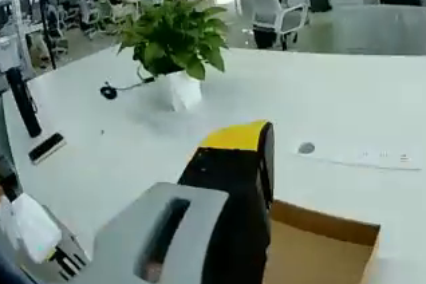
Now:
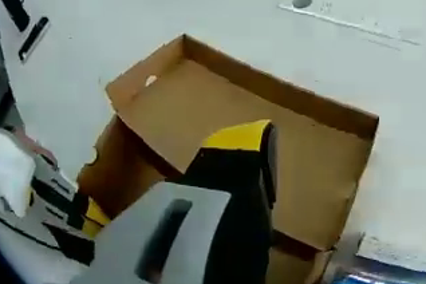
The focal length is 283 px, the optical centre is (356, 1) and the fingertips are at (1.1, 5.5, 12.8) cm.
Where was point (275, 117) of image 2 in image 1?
[280, 229]
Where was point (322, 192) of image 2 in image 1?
out of view
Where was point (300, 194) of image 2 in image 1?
out of view
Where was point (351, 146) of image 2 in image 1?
[354, 252]
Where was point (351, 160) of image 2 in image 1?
[354, 262]
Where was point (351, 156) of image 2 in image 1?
[354, 259]
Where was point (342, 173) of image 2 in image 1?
[345, 273]
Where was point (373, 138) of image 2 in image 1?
[374, 243]
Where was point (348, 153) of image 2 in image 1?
[352, 257]
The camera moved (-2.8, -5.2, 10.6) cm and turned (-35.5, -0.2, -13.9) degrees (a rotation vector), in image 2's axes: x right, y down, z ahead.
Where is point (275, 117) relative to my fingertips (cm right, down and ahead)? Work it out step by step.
Same point in image 1: (280, 229)
Lens distortion: too large to triangulate
Depth by eye ≈ 28.6 cm
Right of the camera ≈ -8.9 cm
Down from the camera ≈ 12.8 cm
From the fingertips = (right, down, depth) - fingertips = (-8.9, 12.8, 28.6) - (1.1, 5.5, 12.8) = (-10.0, 7.3, 15.8) cm
If I closed now, would that point be between the fingertips? no
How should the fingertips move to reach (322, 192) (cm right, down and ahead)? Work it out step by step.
Same point in image 1: out of view, so can't triangulate
Depth by eye ≈ 23.3 cm
Right of the camera ≈ -3.4 cm
Down from the camera ≈ 18.9 cm
From the fingertips = (right, down, depth) - fingertips = (-3.4, 18.9, 23.3) - (1.1, 5.5, 12.8) = (-4.5, 13.4, 10.5) cm
If I closed now, would that point be between the fingertips? no
